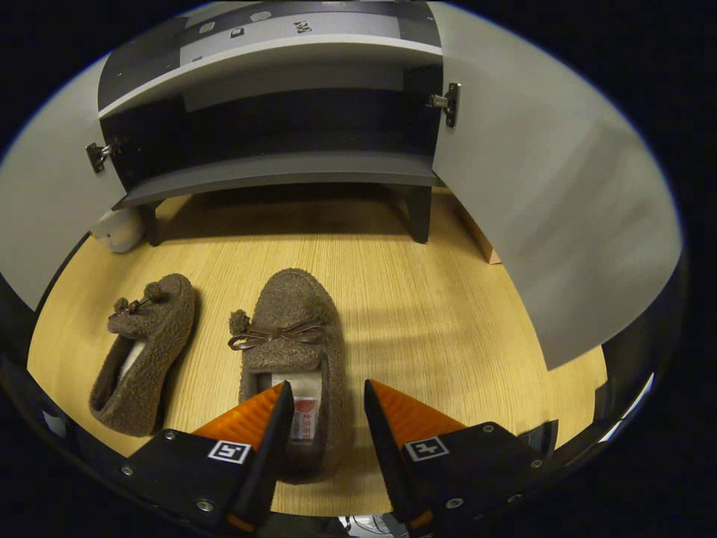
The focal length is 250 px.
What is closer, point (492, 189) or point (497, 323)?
point (492, 189)

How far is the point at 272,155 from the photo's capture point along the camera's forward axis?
13.25 inches

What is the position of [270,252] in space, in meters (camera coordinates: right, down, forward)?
(-0.142, -0.030, 0.369)

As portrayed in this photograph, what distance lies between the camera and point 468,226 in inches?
17.18

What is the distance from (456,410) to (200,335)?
339 mm

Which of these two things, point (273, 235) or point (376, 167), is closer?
point (376, 167)

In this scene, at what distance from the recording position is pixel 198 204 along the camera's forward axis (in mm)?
477

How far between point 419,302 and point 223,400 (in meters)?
0.283

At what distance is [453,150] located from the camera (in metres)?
0.217

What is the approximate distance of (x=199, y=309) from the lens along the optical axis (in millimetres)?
285

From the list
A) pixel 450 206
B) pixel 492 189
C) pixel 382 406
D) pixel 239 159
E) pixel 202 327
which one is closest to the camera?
pixel 382 406

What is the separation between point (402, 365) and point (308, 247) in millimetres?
246

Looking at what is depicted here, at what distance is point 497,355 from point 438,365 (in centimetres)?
9.0

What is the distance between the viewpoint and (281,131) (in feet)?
1.425

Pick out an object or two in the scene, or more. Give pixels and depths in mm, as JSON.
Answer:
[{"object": "open shoe cabinet", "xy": [270, 168], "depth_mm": 297}, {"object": "wooden floor", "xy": [442, 314], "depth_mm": 301}]

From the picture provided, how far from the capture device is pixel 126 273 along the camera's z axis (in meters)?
0.314

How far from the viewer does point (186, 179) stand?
0.291 metres

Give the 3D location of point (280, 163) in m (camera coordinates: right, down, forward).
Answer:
(-0.111, -0.181, 0.312)
